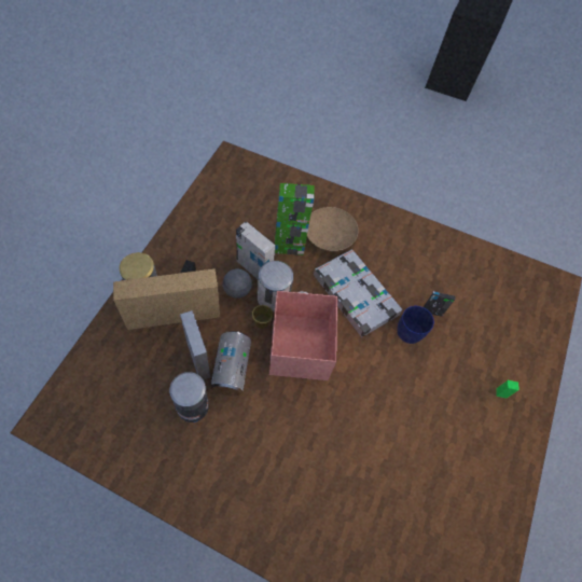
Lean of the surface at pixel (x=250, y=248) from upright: 1°
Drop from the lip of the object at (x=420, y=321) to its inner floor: 0.06 m
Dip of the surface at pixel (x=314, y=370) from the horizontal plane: 90°
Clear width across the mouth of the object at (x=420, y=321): 0.06 m
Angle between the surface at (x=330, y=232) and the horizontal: 0°
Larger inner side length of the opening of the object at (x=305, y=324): 0.14 m
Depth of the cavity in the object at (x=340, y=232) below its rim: 0.03 m
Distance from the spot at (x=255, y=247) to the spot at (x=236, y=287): 0.10 m
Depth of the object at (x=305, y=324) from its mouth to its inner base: 0.11 m
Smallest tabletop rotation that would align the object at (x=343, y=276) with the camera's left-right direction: 57°
